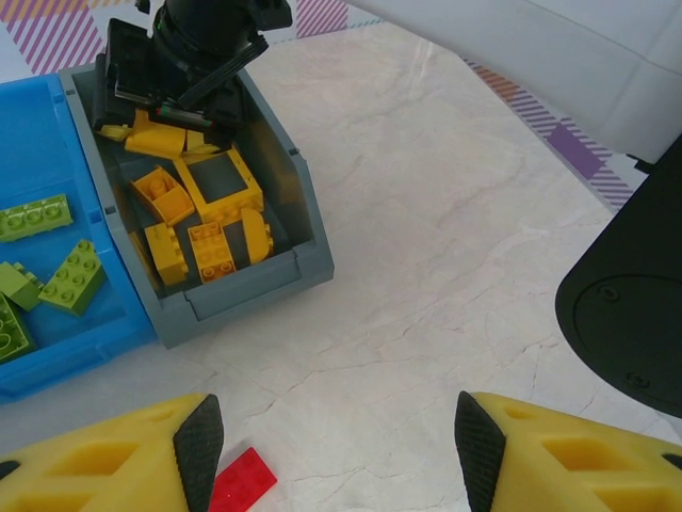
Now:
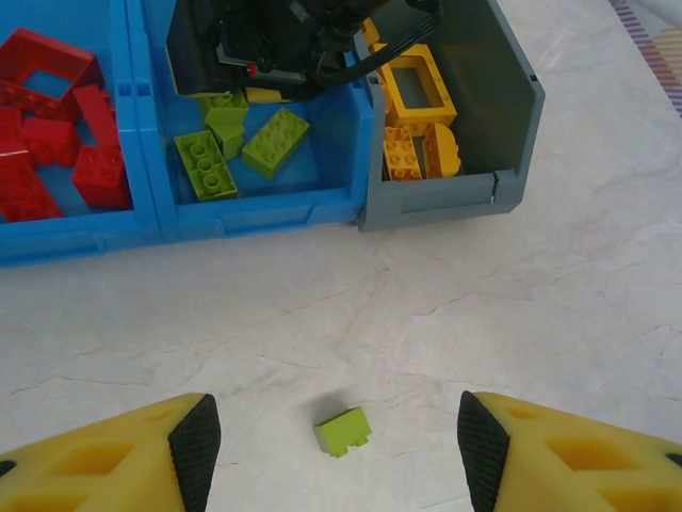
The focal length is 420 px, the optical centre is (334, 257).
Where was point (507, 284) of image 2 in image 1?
[352, 351]
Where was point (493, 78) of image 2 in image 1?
[274, 155]
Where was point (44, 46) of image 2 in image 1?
out of view
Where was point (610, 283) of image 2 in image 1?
[467, 315]
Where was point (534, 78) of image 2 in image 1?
[294, 152]
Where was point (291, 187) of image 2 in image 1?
[104, 316]
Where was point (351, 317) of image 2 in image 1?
hidden
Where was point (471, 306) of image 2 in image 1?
[313, 388]
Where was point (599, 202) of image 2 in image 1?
[445, 231]
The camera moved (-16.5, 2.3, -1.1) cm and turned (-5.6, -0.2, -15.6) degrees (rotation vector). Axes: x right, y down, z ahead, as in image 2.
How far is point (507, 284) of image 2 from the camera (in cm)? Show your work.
Same point in image 1: (352, 351)
Lens distortion: small
With the camera's turn undone = (352, 351) rotated by (5.6, 0.2, 15.6) degrees = (333, 311)
Parallax in x = 333 - 507 = -174 px
Pixels from centre = 333 - 334 = -1 px
Depth = (focal length * move right - pixels from centre * move ahead) / parallax = (420 * (-16.5) - (-1) * (-1.1)) / (-174) = (-6930 - 1.1) / (-174) = -6931.1 / (-174) = 39.8 cm
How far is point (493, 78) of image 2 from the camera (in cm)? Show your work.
Same point in image 1: (274, 155)
Lens distortion: small
With the camera's turn undone = (274, 155) rotated by (5.6, 0.2, 15.6) degrees = (310, 98)
Parallax in x = 310 - 493 = -183 px
Pixels from centre = 310 - 334 = -24 px
Depth = (focal length * move right - pixels from centre * move ahead) / parallax = (420 * (-16.5) - (-24) * (-1.1)) / (-183) = (-6930 - 26.4) / (-183) = -6956.4 / (-183) = 38.0 cm
